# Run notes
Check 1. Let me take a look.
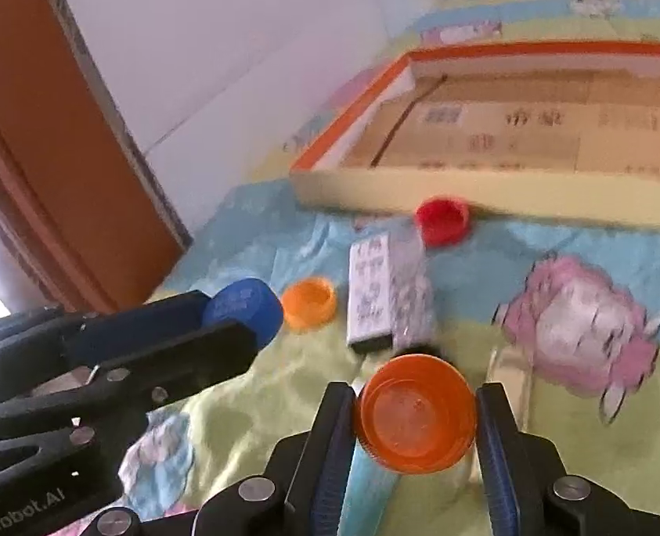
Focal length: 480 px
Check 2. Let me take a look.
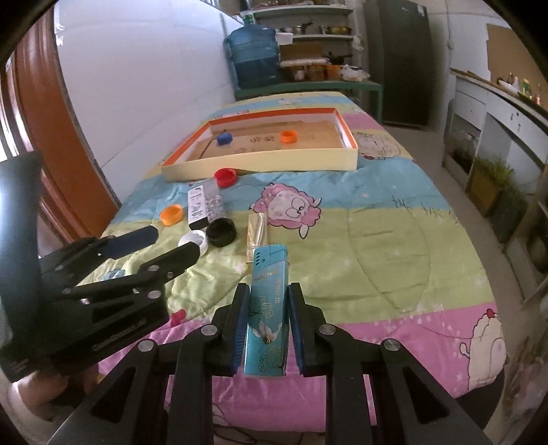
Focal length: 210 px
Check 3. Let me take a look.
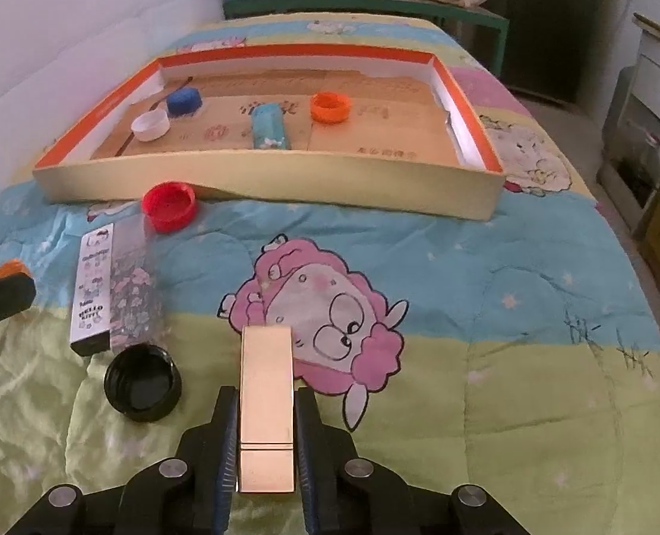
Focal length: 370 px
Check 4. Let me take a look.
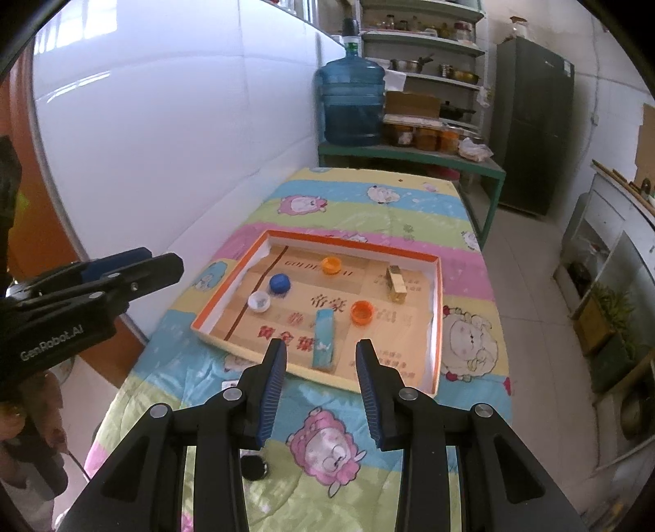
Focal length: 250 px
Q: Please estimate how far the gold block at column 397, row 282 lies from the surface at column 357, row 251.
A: 9.3 centimetres
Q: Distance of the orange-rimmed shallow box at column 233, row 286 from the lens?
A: 36.7 centimetres
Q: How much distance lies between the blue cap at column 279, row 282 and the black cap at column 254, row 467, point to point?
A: 24.4 centimetres
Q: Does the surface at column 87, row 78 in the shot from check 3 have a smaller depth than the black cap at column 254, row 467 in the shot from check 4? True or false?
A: False
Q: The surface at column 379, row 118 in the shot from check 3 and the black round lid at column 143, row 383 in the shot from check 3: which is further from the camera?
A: The surface at column 379, row 118 in the shot from check 3
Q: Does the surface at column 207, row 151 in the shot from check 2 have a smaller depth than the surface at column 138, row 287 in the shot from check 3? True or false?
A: False
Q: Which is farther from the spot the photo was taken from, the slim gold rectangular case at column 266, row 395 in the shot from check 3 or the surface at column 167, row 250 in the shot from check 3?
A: The surface at column 167, row 250 in the shot from check 3
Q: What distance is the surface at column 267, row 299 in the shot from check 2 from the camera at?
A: 11.5 centimetres
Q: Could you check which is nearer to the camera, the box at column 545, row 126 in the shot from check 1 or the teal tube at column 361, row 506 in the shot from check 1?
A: The teal tube
